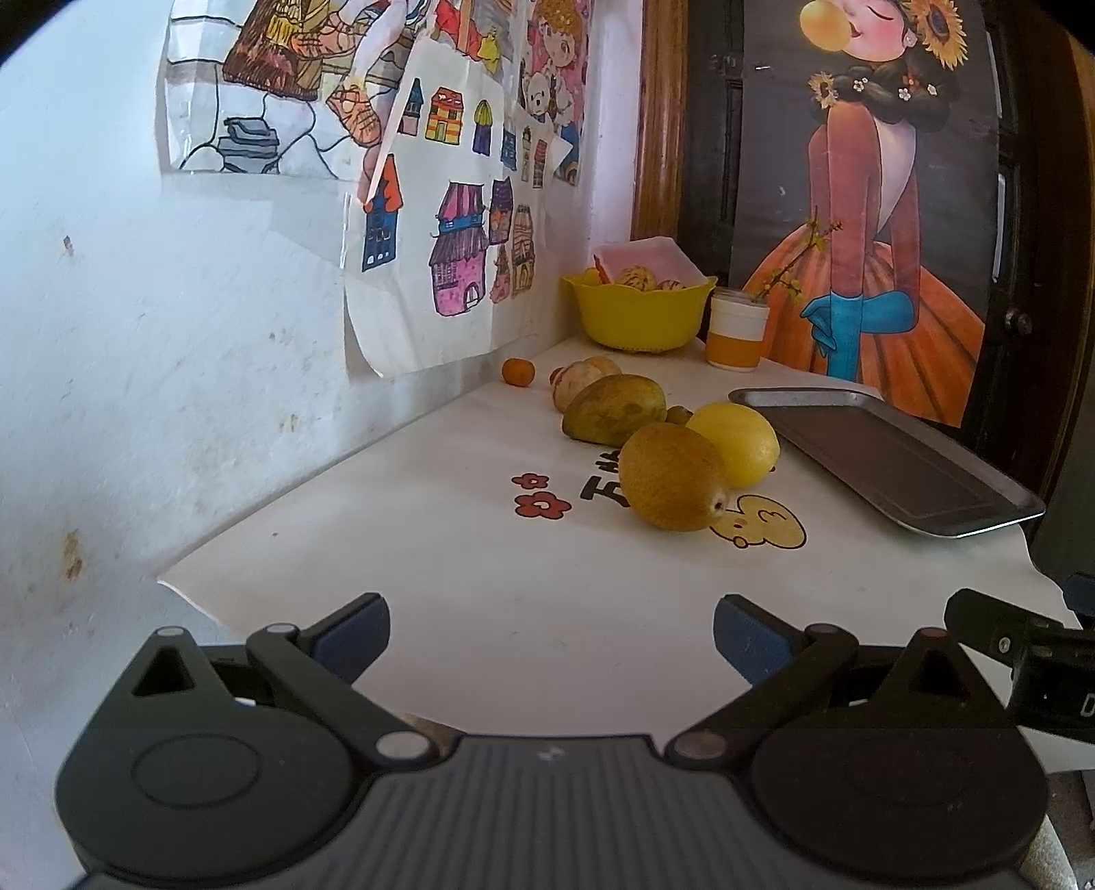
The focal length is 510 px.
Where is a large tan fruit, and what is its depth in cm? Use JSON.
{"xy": [671, 471], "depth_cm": 24.4}
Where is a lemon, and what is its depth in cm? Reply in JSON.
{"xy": [746, 443], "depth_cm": 29.7}
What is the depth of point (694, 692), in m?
0.167
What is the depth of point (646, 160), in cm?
69.5
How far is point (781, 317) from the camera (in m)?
0.927
